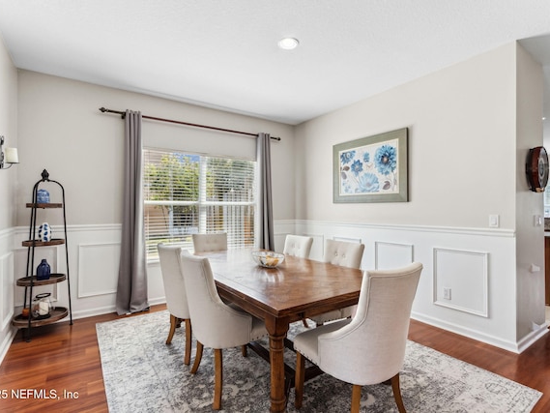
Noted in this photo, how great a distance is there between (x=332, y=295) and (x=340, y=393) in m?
0.71

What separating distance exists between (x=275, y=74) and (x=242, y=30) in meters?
0.86

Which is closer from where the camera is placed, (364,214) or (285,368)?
(285,368)

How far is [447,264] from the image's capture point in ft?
10.1

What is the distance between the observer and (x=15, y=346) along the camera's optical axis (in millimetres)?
2768

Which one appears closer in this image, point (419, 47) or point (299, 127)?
point (419, 47)

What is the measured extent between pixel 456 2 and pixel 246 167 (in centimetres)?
325

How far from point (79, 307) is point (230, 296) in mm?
2369

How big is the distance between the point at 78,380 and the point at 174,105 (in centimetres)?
315

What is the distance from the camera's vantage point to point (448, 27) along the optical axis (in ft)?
7.83

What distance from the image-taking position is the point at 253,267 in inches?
105

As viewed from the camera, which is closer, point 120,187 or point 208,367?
point 208,367

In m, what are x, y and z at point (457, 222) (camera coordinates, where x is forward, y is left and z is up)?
(3.02, -1.81, -0.16)

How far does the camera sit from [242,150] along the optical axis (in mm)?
4672

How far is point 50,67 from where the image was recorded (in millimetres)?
3154

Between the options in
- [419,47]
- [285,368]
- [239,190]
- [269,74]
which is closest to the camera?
[285,368]

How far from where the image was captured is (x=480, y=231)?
9.26ft

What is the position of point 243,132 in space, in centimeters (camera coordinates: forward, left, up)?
(462, 47, 110)

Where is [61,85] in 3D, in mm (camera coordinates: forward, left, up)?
(3400, 2312, 1311)

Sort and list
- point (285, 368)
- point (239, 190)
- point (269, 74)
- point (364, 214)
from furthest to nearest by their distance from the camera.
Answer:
1. point (239, 190)
2. point (364, 214)
3. point (269, 74)
4. point (285, 368)

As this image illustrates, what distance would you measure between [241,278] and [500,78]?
2.81 metres

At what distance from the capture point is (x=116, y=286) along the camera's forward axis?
3.67 metres

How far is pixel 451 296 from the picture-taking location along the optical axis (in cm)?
305
